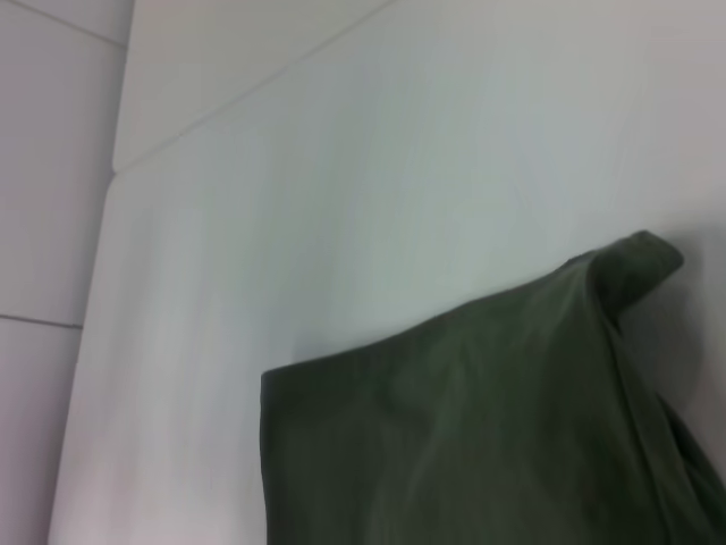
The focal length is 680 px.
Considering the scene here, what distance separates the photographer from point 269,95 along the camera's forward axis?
59.7cm

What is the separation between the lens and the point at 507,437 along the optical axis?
312 mm

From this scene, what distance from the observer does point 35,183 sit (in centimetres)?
88.3

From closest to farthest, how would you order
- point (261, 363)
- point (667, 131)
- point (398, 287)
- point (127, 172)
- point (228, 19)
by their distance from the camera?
point (667, 131) < point (398, 287) < point (261, 363) < point (228, 19) < point (127, 172)

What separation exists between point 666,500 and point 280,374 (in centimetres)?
27.8

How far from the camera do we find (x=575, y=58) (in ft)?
1.14

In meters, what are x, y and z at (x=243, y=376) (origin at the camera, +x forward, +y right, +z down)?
(0.532, -0.098, 0.079)

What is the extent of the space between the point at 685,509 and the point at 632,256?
0.10 m

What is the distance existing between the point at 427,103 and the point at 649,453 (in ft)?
0.82

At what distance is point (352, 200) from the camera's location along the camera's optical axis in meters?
0.47

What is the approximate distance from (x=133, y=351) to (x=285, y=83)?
33.7cm

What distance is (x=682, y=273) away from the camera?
0.28 meters

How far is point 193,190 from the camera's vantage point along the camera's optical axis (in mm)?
687

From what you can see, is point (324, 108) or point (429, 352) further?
point (324, 108)

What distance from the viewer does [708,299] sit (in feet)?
0.89

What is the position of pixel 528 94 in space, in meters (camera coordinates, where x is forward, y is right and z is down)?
(0.366, 0.084, -0.095)

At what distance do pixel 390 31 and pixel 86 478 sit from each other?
589 millimetres

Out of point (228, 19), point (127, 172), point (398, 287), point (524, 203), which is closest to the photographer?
point (524, 203)

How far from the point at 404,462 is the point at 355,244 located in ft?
0.50

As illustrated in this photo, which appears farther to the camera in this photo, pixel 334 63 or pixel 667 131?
pixel 334 63

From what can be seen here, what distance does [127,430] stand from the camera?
699 millimetres

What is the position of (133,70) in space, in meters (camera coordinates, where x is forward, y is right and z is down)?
(0.917, -0.313, -0.269)

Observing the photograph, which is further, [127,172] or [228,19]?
[127,172]
